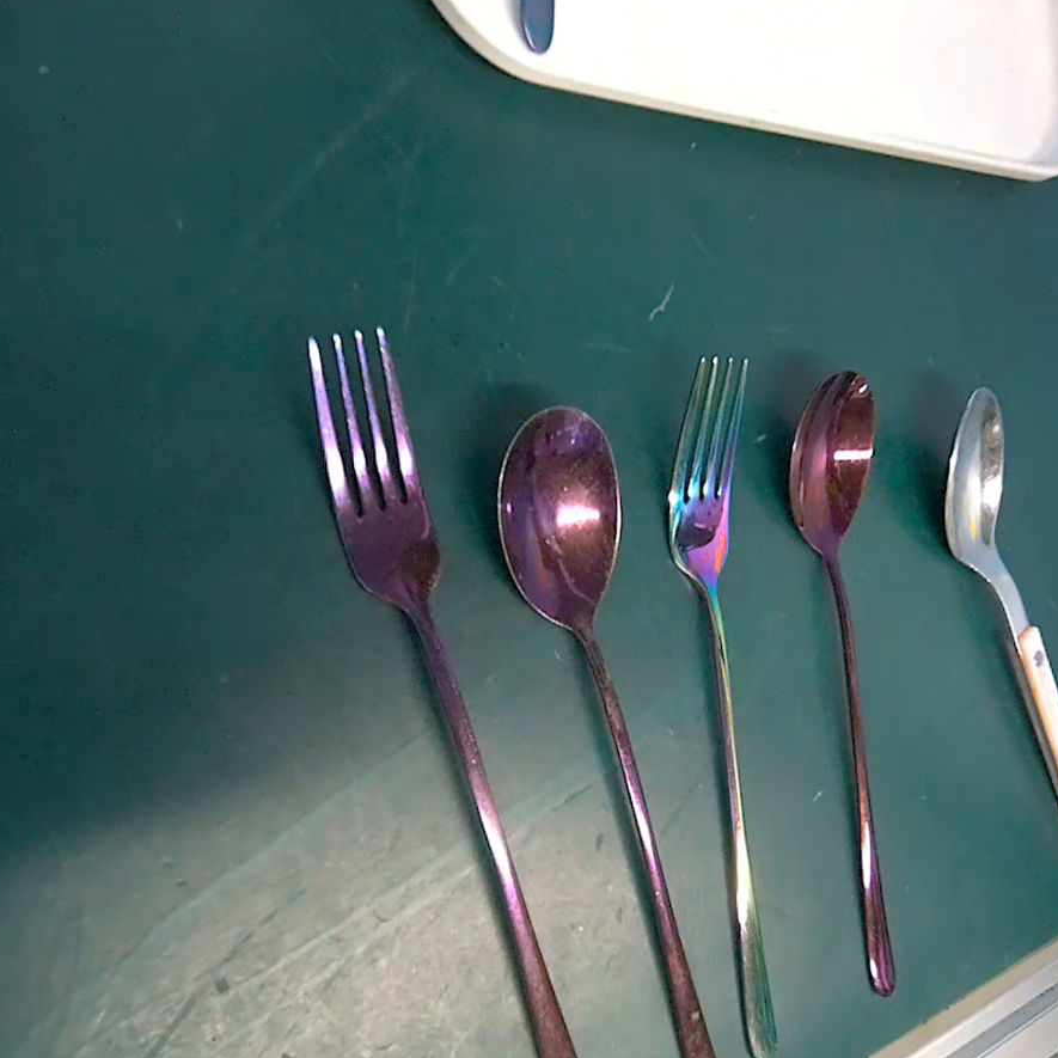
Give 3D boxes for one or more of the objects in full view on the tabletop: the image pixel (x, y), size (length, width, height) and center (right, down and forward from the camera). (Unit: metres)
1. purple metal spoon: [832, 446]; [0.208, 0.032, 0.018]; [0.116, 0.059, 0.267] m

